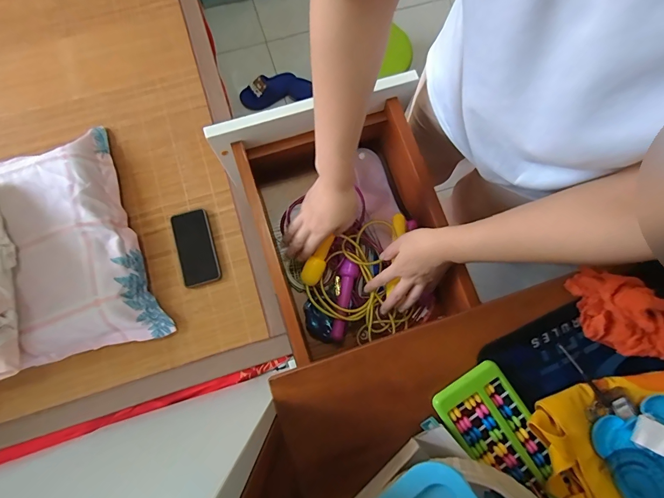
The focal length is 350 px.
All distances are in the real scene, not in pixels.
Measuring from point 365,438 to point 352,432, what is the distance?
1.7 centimetres

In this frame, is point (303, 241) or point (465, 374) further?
point (303, 241)

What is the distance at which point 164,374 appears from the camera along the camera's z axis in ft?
2.337

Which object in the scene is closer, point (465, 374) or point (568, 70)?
point (568, 70)

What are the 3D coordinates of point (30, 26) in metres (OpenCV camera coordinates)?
(-0.784, -0.579, 0.903)

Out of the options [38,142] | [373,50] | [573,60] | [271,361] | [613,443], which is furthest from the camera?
[38,142]

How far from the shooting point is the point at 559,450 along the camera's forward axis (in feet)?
1.223

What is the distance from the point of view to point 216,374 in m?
0.712

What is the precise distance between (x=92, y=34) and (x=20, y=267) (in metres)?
0.632

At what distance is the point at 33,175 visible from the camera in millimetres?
725

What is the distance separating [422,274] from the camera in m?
0.499

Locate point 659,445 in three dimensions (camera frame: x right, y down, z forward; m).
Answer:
(0.354, 0.213, 0.376)

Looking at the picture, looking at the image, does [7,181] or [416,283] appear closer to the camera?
[416,283]

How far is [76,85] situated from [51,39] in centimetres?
16.2

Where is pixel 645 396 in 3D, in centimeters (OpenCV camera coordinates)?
(37.0, 17.4, 41.0)

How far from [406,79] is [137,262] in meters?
0.628

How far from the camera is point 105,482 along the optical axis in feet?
1.998

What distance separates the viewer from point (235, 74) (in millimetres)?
1397

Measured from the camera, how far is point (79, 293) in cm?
71.1

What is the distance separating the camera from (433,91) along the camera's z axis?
1.757ft

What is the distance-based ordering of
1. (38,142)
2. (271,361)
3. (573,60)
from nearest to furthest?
(573,60) → (271,361) → (38,142)

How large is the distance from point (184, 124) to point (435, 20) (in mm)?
601

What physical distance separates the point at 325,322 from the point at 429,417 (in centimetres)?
23.2
